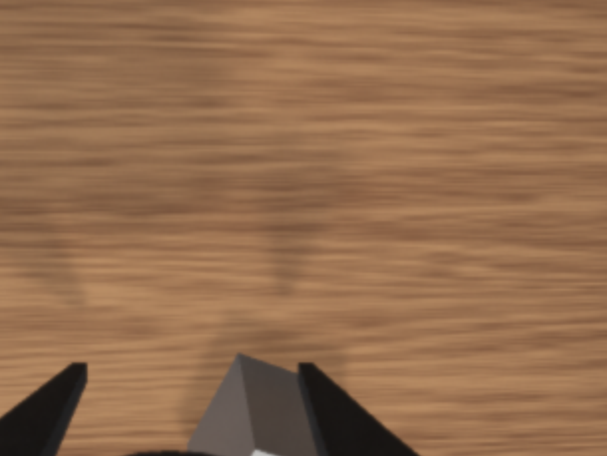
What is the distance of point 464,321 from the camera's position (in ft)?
0.69

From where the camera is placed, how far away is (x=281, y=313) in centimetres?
19.4

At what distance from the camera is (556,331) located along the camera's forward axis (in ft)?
0.72

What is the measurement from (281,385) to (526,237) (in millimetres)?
95

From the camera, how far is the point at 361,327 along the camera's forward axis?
203 mm

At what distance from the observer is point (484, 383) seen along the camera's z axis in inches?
8.83

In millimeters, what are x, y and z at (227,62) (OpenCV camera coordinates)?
(-22, -47, 156)

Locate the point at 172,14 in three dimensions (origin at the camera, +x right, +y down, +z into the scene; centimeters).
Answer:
(-3.6, -5.8, 14.7)

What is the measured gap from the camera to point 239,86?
0.523 ft

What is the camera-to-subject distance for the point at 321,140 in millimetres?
172

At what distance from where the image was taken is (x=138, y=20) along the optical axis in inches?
5.75

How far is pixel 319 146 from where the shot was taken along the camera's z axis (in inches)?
6.78

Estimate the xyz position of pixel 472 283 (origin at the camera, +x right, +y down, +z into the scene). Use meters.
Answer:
(0.056, 0.018, 0.205)
